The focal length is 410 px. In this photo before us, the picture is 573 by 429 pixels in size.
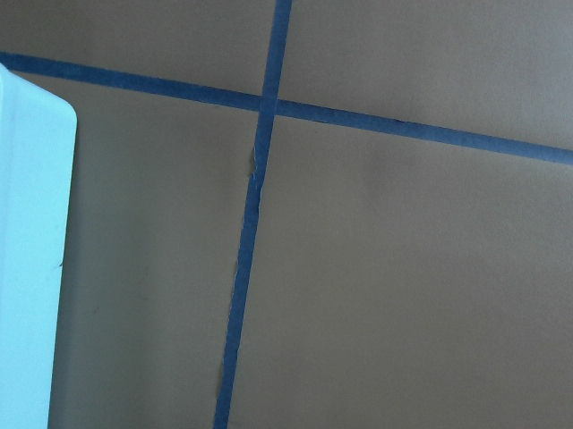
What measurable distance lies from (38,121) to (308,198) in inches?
6.32

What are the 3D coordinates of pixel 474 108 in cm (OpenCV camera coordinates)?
(12.9, -7.2, 28.5)

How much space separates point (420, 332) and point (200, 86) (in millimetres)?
232

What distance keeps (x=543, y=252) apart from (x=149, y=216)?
0.285 metres

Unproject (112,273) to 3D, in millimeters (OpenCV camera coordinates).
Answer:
(-115, 39, 272)

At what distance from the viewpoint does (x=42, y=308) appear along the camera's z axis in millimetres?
239

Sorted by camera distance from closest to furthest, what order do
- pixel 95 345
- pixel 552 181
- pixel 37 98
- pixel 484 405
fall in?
pixel 37 98 < pixel 95 345 < pixel 552 181 < pixel 484 405

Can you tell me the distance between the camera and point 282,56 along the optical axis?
265 millimetres

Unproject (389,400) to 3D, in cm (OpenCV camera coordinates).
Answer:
(7.7, 14.1, 31.0)

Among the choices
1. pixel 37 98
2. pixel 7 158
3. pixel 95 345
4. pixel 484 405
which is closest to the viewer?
pixel 7 158

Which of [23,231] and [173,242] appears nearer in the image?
[23,231]

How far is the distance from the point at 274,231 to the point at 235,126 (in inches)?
2.91

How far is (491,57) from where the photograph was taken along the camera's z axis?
0.281 m

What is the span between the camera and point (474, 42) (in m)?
0.278

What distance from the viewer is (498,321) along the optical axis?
1.020 feet

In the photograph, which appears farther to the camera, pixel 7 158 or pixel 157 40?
pixel 157 40

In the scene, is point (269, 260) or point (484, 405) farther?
point (484, 405)

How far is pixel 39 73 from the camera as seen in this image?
0.821ft

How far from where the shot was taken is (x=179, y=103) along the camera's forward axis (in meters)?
0.262

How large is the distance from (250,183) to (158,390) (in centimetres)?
15.7

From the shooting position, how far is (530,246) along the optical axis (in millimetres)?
305

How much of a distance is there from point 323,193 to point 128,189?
128 mm

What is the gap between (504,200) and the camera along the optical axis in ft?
0.976
